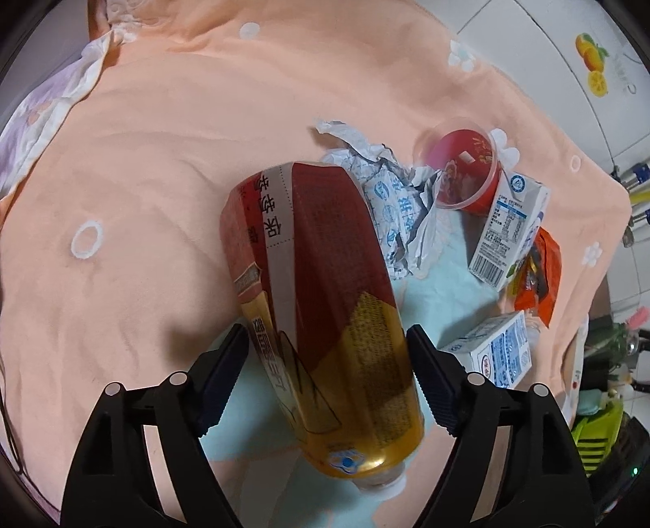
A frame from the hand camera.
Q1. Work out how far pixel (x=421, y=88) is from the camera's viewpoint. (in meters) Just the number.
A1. 0.199

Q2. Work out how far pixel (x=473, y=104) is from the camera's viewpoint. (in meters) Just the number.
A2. 0.196

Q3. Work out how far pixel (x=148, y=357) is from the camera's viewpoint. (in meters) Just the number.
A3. 0.105

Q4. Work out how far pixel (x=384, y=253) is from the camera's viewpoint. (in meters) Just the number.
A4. 0.142

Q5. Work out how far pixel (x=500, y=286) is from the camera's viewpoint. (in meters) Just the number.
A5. 0.191

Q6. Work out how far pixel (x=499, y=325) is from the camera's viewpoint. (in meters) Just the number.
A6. 0.173

